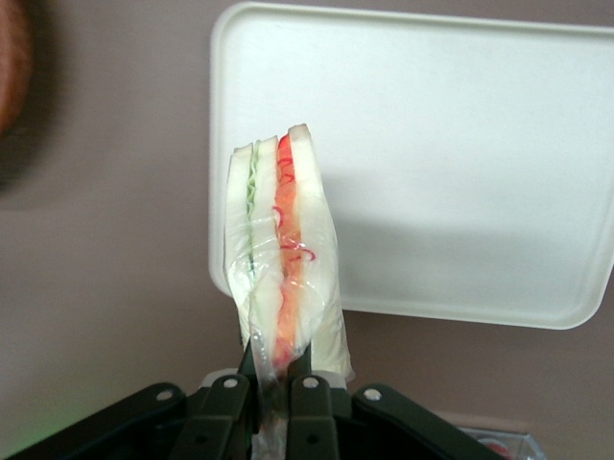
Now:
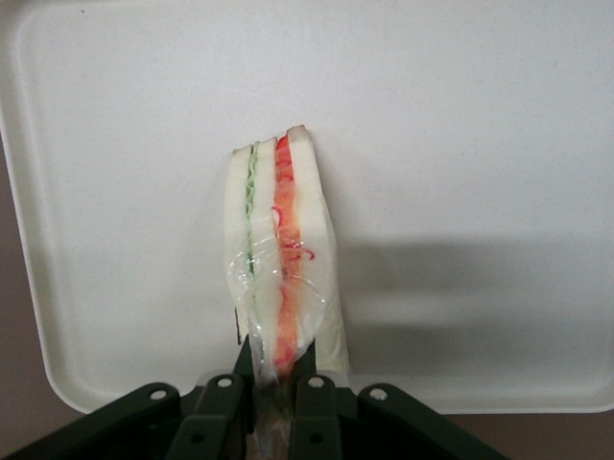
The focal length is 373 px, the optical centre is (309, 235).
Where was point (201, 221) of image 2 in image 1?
[333, 179]
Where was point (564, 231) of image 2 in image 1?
[564, 216]
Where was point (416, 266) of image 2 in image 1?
[467, 227]
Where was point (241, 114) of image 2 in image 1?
[373, 112]
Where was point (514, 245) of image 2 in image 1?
[531, 221]
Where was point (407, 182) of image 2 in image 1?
[472, 172]
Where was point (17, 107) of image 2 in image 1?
[221, 85]
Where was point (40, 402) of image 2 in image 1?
[196, 288]
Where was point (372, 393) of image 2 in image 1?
on the gripper
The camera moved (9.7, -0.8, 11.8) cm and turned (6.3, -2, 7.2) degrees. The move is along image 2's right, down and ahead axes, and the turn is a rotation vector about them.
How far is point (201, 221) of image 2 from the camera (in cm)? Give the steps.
Match in image 1: (333, 179)
Lens distortion: small
With the camera's turn undone = (333, 179) rotated by (-6.3, 2, -7.2) degrees = (341, 217)
Shift in x = 341 - 201 = 140 px
Pixels from centre = 341 - 309 = 32 px
Depth = (focal length × move right - pixels from centre × move ahead) / shift = (373 × 9.7 - 32 × 11.8) / 140 = (3618.1 - 377.6) / 140 = 3240.5 / 140 = 23.1 cm
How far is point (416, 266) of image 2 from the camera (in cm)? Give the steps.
Match in image 1: (467, 227)
Lens distortion: small
With the camera's turn undone = (467, 227) rotated by (-6.3, 2, -7.2) degrees = (483, 247)
Shift in x = 483 - 416 = 67 px
Pixels from centre = 483 - 309 = 174 px
Depth = (focal length × move right - pixels from centre × move ahead) / shift = (373 × 9.7 - 174 × 11.8) / 67 = (3618.1 - 2053.2) / 67 = 1564.9 / 67 = 23.4 cm
